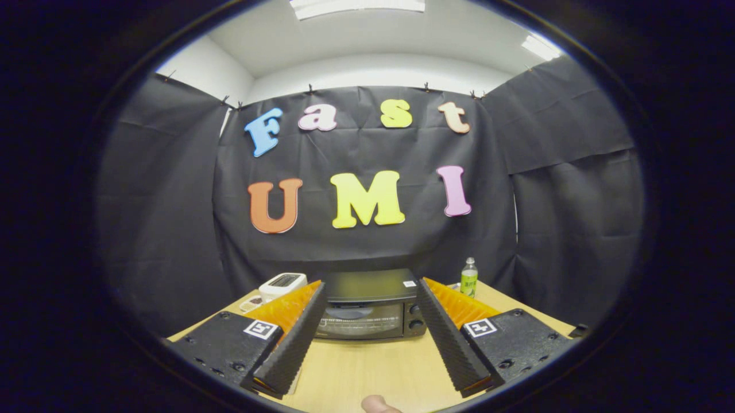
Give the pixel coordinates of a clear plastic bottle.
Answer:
[469, 276]

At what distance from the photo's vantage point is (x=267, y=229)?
850 millimetres

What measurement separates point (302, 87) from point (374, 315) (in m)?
1.624

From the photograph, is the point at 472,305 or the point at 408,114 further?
the point at 408,114

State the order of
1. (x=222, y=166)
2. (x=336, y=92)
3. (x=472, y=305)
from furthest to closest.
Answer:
(x=336, y=92) → (x=222, y=166) → (x=472, y=305)

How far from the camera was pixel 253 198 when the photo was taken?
0.872m

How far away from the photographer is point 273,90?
40.43 inches

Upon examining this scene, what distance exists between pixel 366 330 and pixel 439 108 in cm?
141.2

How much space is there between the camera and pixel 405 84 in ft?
3.524

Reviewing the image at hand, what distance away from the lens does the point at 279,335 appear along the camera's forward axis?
0.063 meters

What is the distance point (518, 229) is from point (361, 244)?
36.50 inches

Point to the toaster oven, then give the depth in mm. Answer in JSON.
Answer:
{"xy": [367, 307], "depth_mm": 383}

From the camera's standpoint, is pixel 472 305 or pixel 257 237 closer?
pixel 472 305

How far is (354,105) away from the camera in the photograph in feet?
3.312

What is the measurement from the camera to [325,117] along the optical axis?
98.6 centimetres

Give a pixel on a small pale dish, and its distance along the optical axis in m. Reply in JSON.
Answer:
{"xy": [251, 303], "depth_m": 0.596}

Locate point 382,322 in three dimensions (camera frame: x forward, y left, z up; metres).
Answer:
(0.382, -0.026, -0.300)

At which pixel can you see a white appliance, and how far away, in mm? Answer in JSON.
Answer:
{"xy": [283, 284], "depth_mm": 554}

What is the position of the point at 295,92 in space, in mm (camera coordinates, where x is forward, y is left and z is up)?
(1030, 574, 1052)

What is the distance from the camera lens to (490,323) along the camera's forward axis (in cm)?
6.1

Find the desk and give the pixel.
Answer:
(367, 373)

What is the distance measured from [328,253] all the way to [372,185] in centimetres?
43.2
